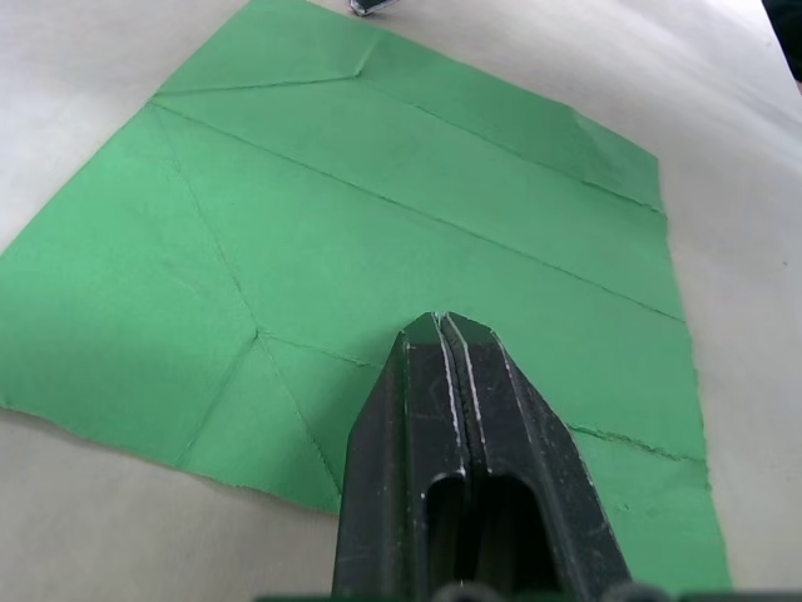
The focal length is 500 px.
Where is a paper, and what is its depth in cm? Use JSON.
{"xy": [327, 182], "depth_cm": 11.7}
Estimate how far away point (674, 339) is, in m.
0.124
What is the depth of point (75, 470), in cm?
7.5
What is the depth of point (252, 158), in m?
0.114
